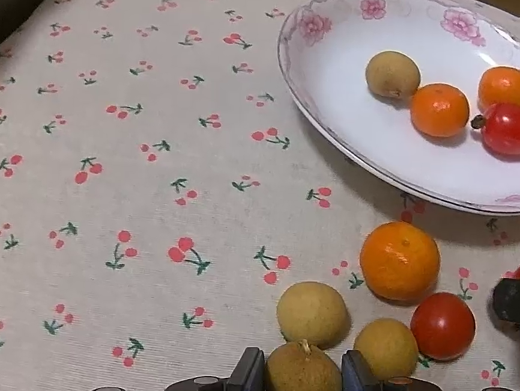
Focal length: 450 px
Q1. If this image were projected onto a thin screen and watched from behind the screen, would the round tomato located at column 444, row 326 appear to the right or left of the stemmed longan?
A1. left

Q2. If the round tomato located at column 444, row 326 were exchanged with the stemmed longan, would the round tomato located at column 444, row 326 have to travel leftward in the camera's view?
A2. yes

